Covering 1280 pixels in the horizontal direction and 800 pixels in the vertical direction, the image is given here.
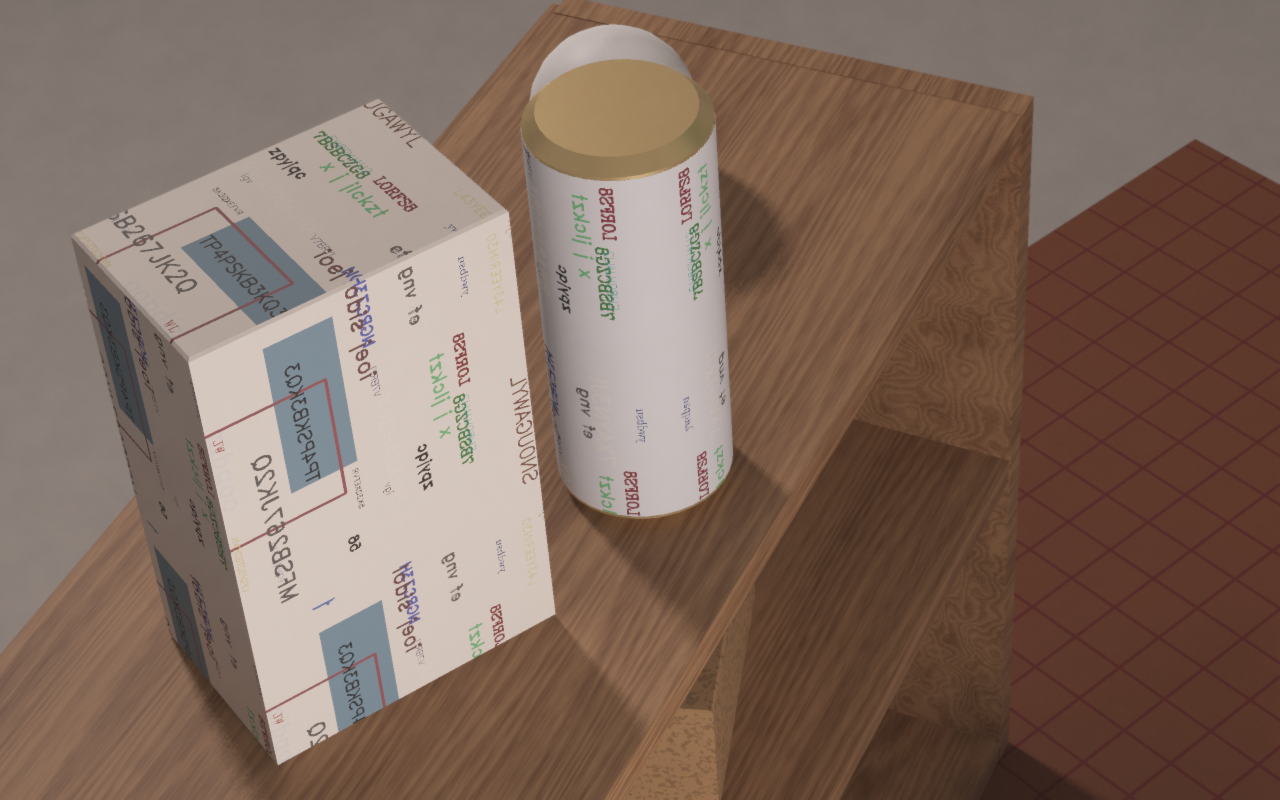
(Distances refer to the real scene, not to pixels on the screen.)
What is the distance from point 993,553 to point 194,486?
0.477m

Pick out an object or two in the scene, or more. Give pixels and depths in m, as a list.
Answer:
- can (631, 285): 0.768 m

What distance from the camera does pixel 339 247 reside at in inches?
27.55

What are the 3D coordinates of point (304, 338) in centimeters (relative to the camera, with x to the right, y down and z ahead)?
(-8.2, -1.5, 68.9)

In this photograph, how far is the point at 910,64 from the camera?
2.776 metres

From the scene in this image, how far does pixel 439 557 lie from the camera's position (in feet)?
2.500

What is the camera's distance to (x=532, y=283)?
3.014ft

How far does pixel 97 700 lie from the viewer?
791 millimetres

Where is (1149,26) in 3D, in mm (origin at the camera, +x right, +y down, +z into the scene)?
(509, -373, 2800)

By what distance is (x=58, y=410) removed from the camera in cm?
246.4

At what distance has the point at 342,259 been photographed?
696 mm

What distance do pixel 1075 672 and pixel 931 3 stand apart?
1708 mm

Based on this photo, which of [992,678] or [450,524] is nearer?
[450,524]

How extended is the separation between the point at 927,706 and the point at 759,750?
23.1cm

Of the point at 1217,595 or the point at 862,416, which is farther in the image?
the point at 1217,595

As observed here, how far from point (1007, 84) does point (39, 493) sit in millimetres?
1017

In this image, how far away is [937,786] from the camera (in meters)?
1.172
